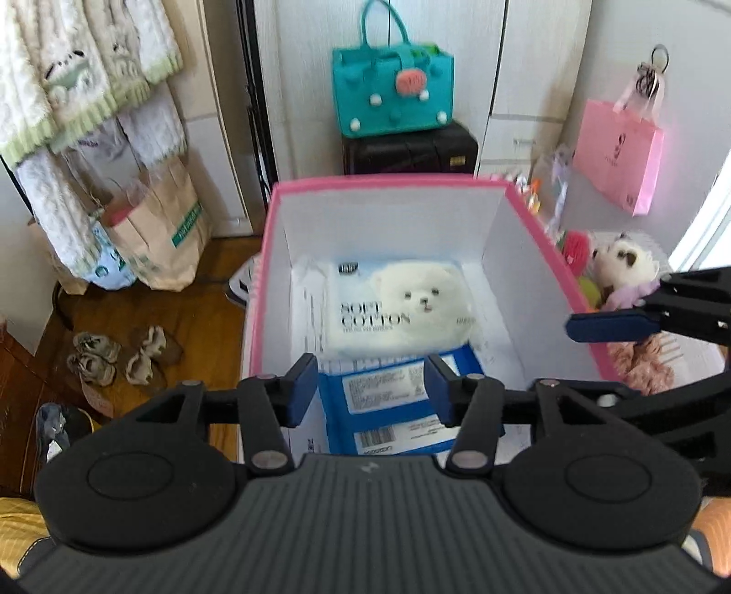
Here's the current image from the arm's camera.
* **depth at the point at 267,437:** 6.8 centimeters
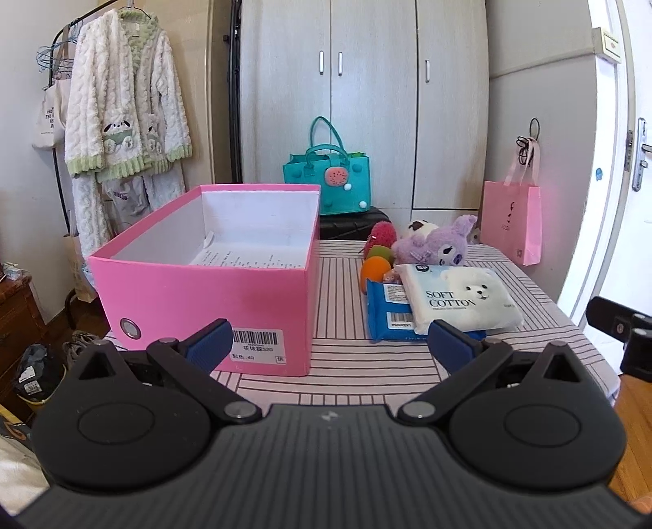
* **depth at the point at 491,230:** 104.9 centimeters
